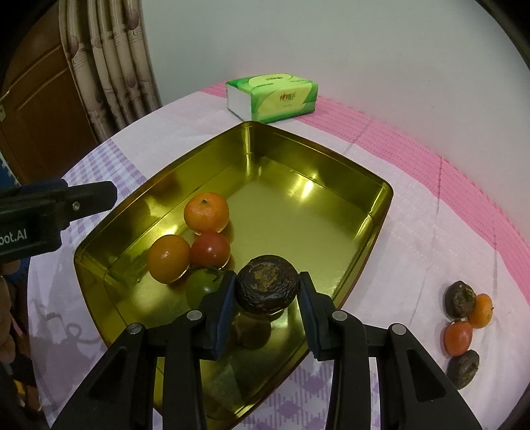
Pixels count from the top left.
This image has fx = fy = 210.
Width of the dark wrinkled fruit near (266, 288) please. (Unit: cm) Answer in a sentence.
The span of the dark wrinkled fruit near (266, 288) from edge to edge is 3.4 centimetres.
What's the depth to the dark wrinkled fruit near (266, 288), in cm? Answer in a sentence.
The range from the camera to the dark wrinkled fruit near (266, 288) is 10.0 centimetres.
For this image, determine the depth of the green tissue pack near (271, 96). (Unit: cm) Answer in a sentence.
Relative to the camera, the green tissue pack near (271, 96) sits at a depth of 26.5 centimetres.
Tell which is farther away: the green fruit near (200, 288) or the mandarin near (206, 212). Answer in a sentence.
Depth comparison of the green fruit near (200, 288) and the mandarin near (206, 212): the farther is the mandarin.
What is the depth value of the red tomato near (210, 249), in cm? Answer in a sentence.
The range from the camera to the red tomato near (210, 249) is 14.6 centimetres.
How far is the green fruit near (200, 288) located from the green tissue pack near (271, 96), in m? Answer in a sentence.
The green tissue pack near (271, 96) lies at a distance from the green fruit near (200, 288) of about 0.278 metres.
